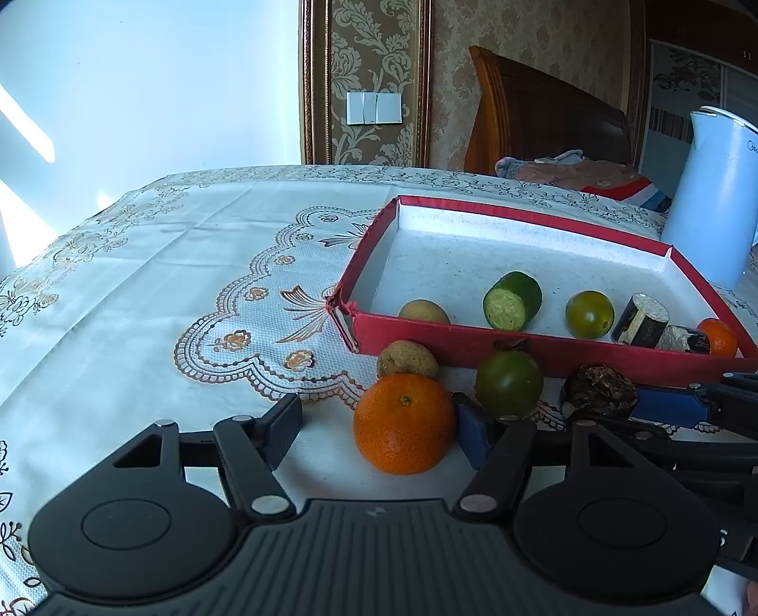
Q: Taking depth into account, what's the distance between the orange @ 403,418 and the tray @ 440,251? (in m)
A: Approximately 0.205 m.
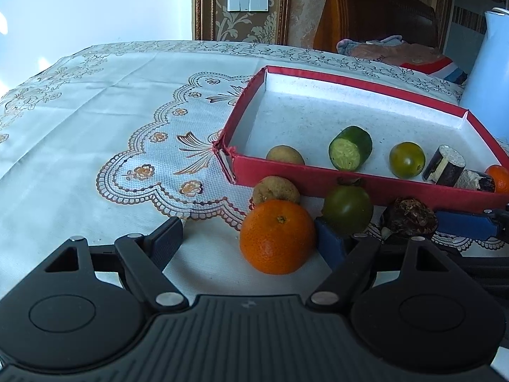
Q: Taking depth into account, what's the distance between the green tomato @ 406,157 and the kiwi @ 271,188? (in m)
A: Approximately 0.127 m.
